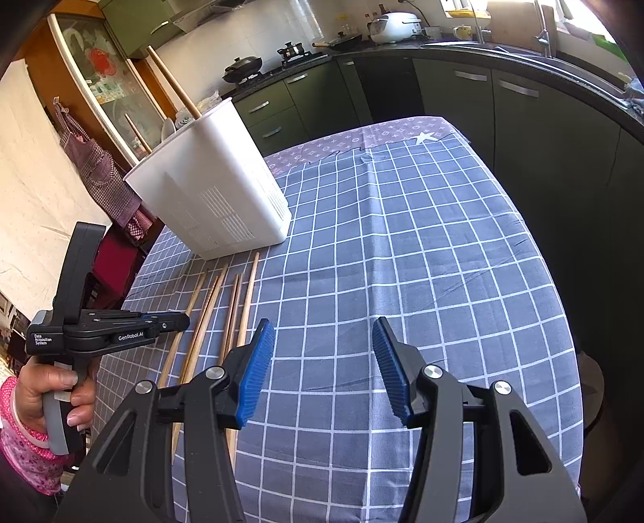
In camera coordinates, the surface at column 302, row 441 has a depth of 14.0 centimetres.
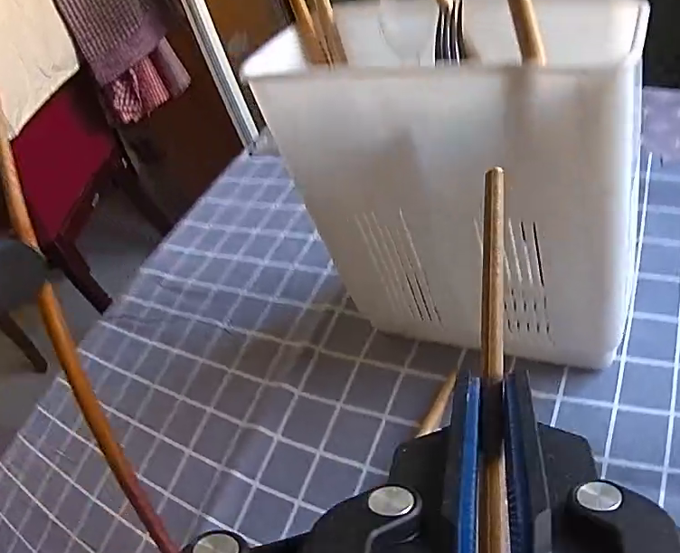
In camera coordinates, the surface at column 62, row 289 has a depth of 187.9 centimetres.
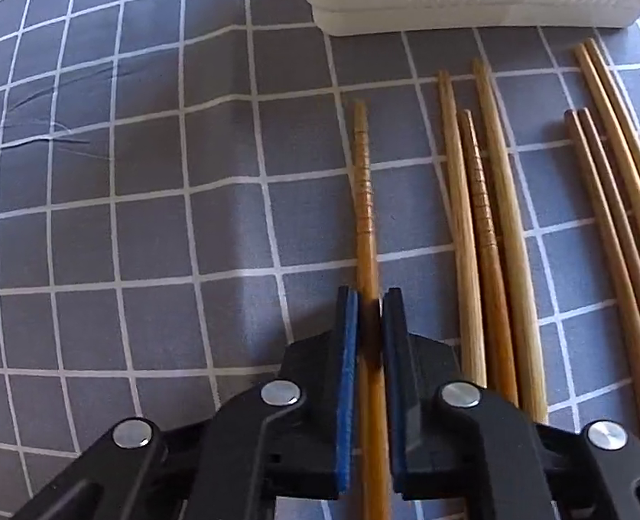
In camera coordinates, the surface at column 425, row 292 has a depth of 13.4 centimetres.
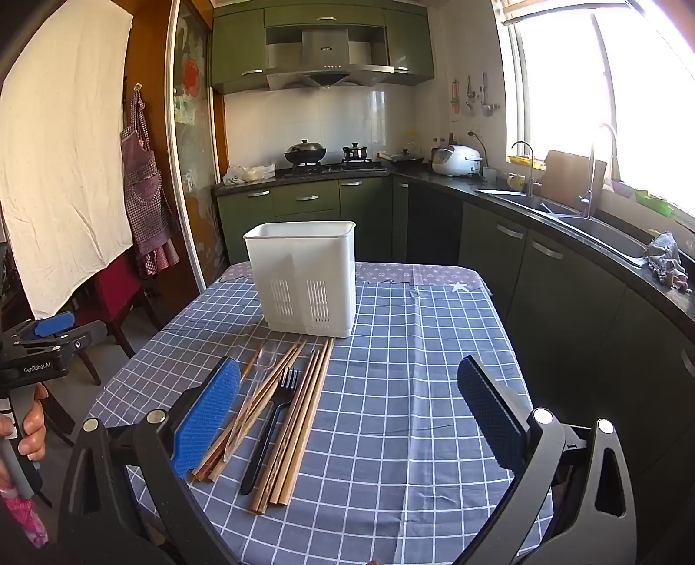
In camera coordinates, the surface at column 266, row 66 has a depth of 140.4 centimetres.
